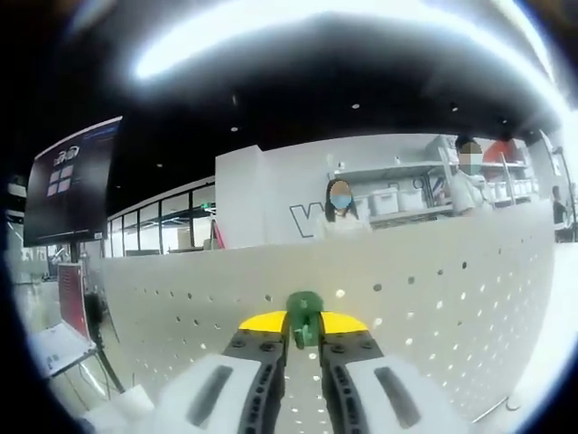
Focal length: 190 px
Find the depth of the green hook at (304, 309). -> ~0.4 ft
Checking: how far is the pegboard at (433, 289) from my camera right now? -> ~0.4 ft
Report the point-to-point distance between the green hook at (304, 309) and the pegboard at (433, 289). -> ~0.3 ft
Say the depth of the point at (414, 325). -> ~0.4 ft
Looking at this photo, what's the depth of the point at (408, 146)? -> ~8.1 ft
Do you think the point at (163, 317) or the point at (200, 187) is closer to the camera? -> The point at (163, 317)
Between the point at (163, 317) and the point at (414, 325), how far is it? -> ~0.8 ft
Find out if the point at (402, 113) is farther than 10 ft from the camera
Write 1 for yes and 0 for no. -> 0
